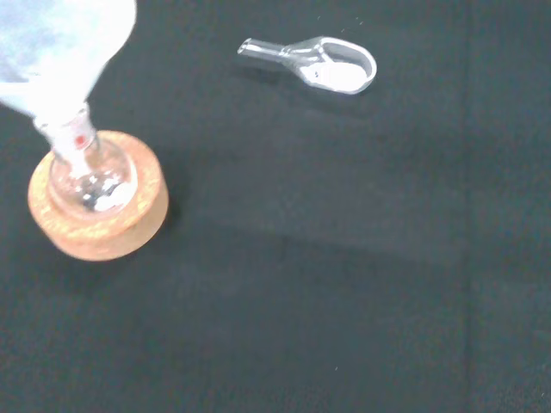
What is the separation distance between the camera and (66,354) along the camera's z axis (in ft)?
1.01

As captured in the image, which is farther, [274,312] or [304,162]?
[304,162]

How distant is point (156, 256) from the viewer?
338 millimetres

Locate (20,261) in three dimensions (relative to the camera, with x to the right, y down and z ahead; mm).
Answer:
(-162, 34, 334)

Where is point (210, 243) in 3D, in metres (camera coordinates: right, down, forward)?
(-0.044, 0.023, 0.343)

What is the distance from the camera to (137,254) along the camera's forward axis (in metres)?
0.34

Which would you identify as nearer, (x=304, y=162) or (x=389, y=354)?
(x=389, y=354)

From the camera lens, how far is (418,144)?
1.265 feet

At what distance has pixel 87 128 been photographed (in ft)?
0.92

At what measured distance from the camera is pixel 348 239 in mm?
347

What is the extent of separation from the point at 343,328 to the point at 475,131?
18.4cm

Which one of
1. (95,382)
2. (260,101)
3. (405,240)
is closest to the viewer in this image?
(95,382)

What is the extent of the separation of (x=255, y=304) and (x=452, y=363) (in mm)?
121

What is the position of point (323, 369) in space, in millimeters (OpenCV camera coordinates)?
(26, 94, 306)

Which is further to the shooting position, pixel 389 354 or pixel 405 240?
pixel 405 240

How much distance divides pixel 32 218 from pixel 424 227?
0.26m

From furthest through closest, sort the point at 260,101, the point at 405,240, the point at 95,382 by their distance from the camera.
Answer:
the point at 260,101 → the point at 405,240 → the point at 95,382

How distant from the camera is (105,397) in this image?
11.64 inches

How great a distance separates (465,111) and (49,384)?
33.7cm

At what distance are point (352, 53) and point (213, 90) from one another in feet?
0.36

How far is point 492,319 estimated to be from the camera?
12.73 inches

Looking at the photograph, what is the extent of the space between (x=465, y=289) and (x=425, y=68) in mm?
186

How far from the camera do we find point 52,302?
321 mm
